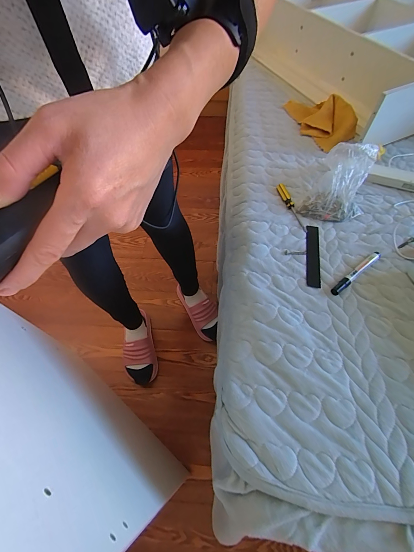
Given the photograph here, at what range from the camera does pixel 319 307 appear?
432mm

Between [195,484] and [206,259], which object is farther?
[206,259]

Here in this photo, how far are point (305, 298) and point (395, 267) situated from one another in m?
0.190

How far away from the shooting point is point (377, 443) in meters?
0.321

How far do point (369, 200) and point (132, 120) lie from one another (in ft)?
1.996

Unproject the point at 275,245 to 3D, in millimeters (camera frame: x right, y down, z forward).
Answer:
(130, -58, 505)

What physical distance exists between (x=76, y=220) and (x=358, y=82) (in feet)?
3.105

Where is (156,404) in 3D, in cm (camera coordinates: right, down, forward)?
(-14.9, 38.0, 78.5)

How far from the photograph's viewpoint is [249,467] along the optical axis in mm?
306

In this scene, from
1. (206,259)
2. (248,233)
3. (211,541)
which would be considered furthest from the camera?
(206,259)

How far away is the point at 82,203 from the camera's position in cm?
14.7

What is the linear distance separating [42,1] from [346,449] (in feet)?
1.821

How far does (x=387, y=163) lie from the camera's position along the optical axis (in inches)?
25.99

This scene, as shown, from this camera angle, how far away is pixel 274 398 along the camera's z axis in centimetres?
35.1

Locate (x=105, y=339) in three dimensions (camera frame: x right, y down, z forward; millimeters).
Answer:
(-343, 214, 892)

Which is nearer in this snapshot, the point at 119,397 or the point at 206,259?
the point at 119,397

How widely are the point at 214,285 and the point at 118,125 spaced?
837 millimetres

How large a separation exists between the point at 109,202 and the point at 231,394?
1.003ft

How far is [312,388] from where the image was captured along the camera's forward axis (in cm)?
35.4

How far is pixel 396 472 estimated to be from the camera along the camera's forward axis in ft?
0.996

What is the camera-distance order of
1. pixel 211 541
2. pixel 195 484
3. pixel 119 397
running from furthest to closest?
pixel 119 397
pixel 195 484
pixel 211 541

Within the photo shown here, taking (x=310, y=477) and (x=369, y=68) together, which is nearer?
(x=310, y=477)

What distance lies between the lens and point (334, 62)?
0.813m
